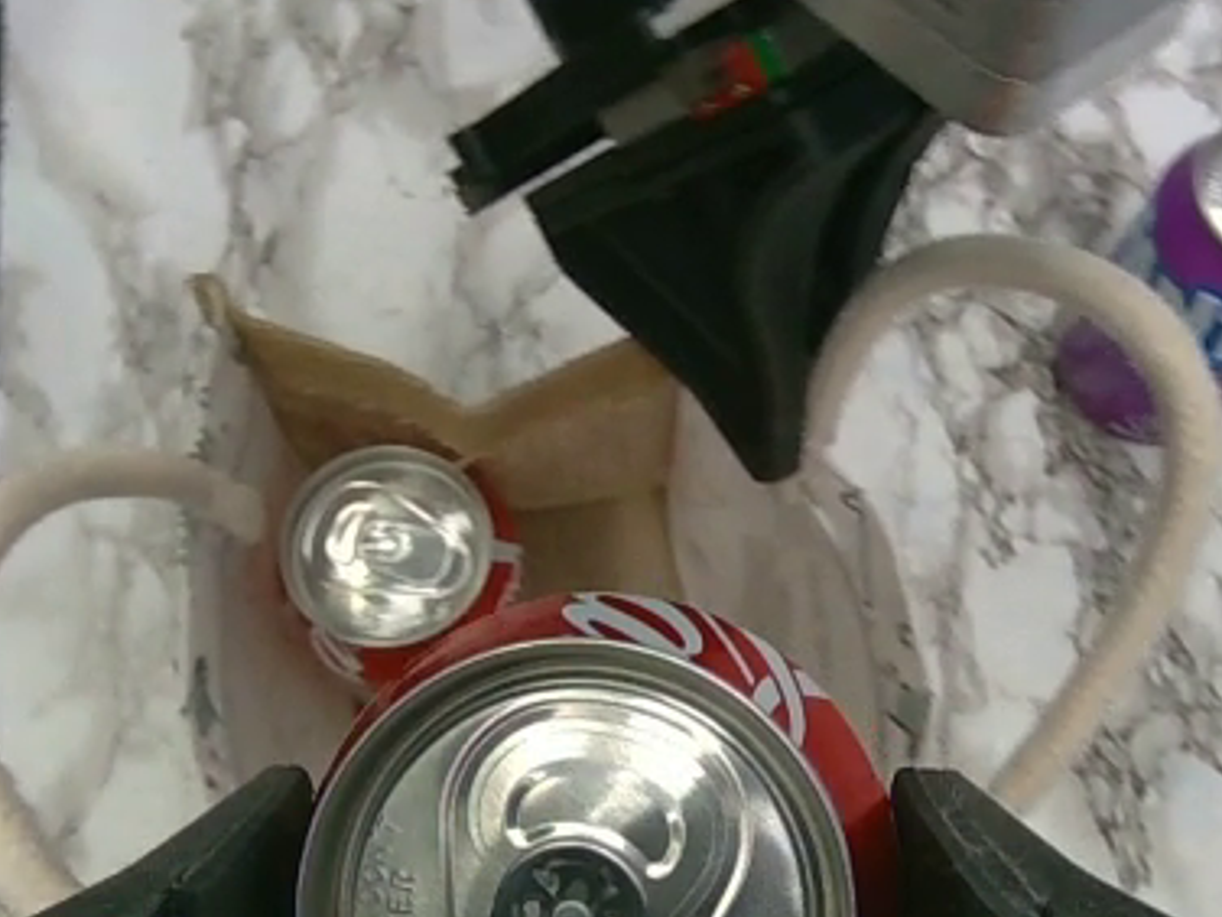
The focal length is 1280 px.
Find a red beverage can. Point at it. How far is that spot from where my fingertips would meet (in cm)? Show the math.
Where the fingertips would meet: pixel (610, 791), depth ≈ 14.9 cm
Red beverage can: pixel (398, 547), depth ≈ 32.6 cm
Ahead = object depth - fingertip depth = 32.6 - 14.9 = 17.7 cm
Right of the fingertips ≈ -6.2 cm
Down from the fingertips ≈ -4.0 cm
Distance = sqrt(ahead^2 + right^2 + down^2) = sqrt(17.7^2 + (-6.2)^2 + (-4.0)^2) = 19.2 cm
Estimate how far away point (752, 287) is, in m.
0.24
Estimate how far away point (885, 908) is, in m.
0.13
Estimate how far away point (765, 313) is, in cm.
24.9
